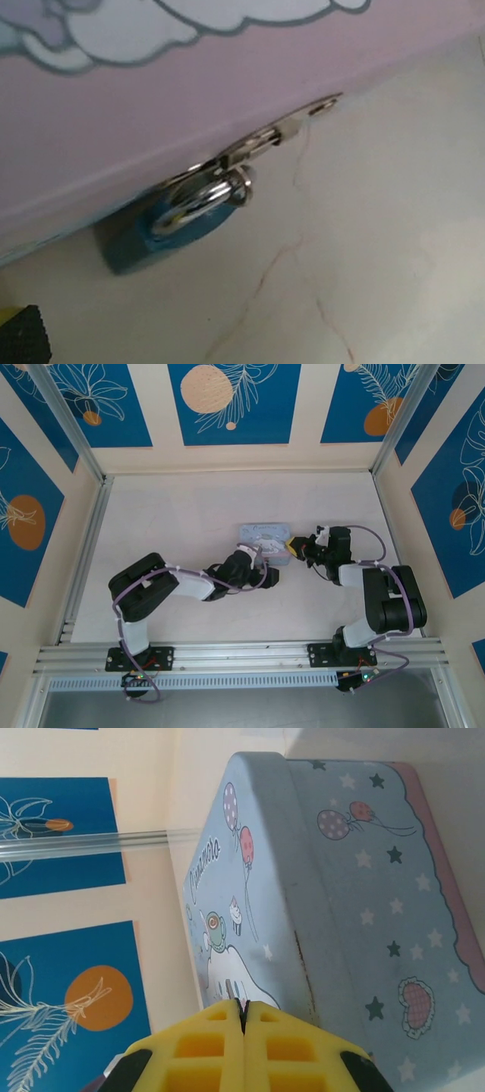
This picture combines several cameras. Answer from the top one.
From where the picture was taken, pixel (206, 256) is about 12.8 centimeters away.
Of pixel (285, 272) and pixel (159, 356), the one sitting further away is pixel (285, 272).
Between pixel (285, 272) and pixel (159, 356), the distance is 4.0 centimeters.
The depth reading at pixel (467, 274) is 17.4 centimeters.
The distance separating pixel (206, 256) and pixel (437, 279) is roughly 8.5 centimeters.
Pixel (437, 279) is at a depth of 16.6 centimeters.
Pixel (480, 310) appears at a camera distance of 17.2 centimeters.
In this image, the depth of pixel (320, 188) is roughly 15.2 centimeters.
